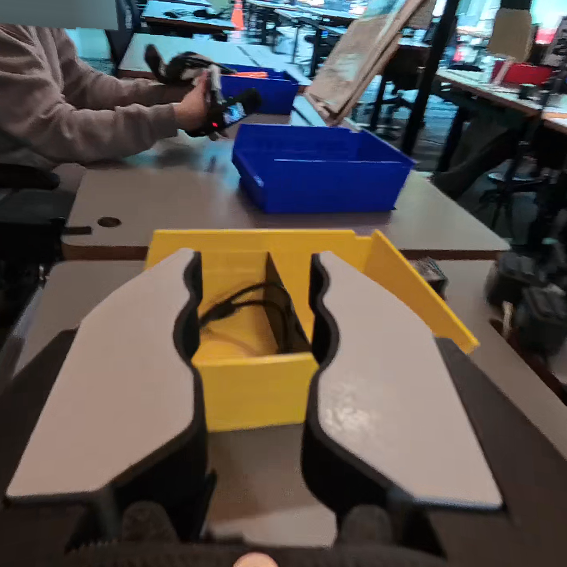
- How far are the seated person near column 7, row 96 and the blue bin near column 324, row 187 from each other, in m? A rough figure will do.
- About 0.60 metres
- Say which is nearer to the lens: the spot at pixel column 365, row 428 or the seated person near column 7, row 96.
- The spot at pixel column 365, row 428
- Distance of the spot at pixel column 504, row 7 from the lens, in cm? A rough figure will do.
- About 232 centimetres
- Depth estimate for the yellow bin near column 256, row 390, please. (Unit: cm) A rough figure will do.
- About 37 centimetres
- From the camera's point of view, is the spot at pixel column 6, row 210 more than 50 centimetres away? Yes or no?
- Yes
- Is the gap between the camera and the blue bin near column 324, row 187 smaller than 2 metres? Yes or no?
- Yes
